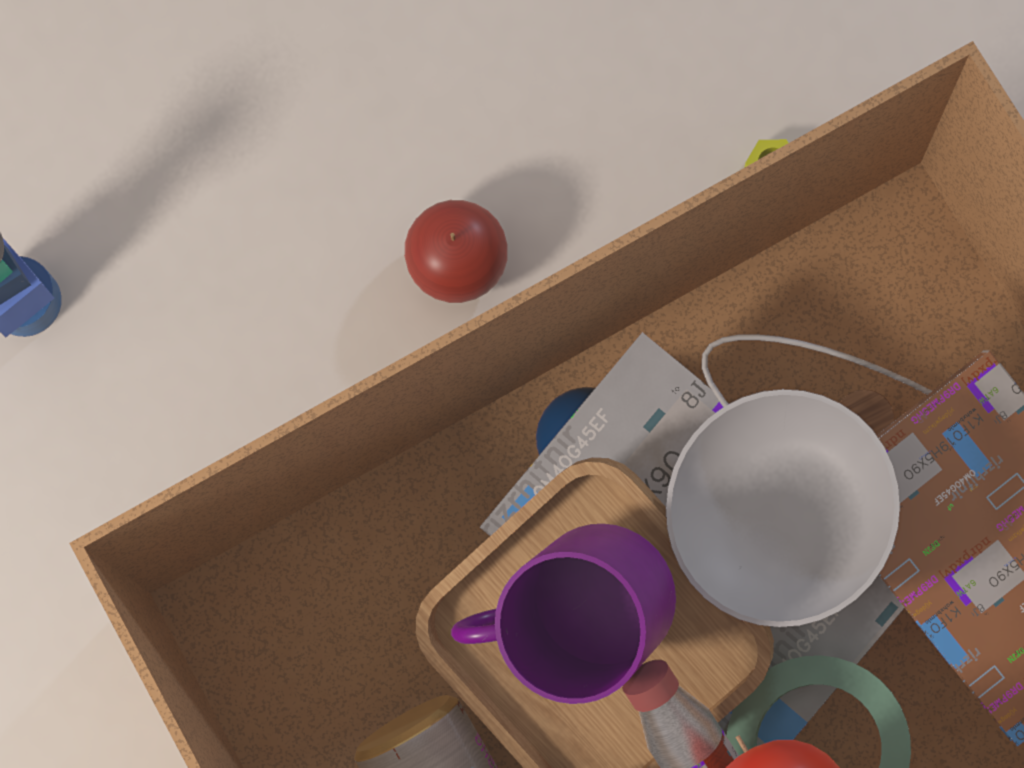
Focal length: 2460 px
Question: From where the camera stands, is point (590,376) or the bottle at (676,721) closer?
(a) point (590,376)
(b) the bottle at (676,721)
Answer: (b) the bottle at (676,721)

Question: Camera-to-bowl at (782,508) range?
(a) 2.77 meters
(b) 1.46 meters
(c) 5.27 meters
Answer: (b) 1.46 meters

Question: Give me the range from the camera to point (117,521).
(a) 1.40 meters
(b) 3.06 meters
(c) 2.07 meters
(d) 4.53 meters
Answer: (a) 1.40 meters

